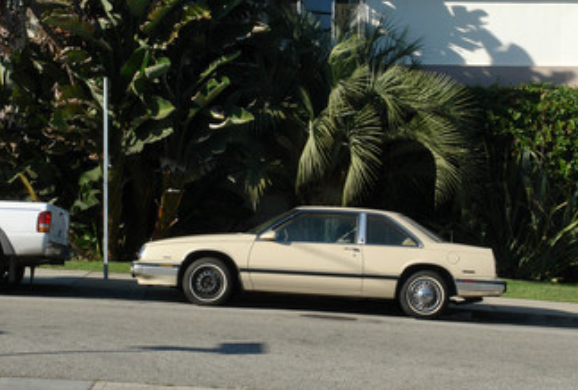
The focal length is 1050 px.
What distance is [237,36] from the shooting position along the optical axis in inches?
753

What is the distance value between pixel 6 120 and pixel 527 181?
32.4 feet

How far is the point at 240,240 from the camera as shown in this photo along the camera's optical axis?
14.6 meters

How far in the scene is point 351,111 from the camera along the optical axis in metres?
18.7

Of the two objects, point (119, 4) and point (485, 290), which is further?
point (119, 4)

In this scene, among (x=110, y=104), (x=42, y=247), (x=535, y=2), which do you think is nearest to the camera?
(x=42, y=247)

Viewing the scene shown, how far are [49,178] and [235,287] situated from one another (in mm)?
6058

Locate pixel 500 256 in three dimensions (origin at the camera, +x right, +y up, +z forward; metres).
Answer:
(4.04, -1.18, 20.55)

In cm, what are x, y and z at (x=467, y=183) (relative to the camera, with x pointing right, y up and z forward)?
(325, 22, 1947)

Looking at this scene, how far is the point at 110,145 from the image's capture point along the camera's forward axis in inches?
709

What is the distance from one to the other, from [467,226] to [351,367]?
10.4 meters

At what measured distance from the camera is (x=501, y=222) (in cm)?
2072

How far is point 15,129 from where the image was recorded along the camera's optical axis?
18.8 m

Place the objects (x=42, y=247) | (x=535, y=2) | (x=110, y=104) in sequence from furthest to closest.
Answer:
(x=535, y=2)
(x=110, y=104)
(x=42, y=247)

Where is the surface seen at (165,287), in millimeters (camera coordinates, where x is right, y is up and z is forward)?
(-1905, -1421, 16183)

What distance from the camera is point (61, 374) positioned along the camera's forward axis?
31.3 ft

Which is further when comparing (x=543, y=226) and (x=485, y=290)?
(x=543, y=226)

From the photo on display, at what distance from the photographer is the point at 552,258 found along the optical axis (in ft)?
66.9

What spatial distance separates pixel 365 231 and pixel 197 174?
484cm

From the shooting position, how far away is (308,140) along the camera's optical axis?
18.8 metres

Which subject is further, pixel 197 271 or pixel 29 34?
pixel 29 34

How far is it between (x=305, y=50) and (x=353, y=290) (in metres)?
6.38

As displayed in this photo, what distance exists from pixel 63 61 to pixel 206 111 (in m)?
2.63
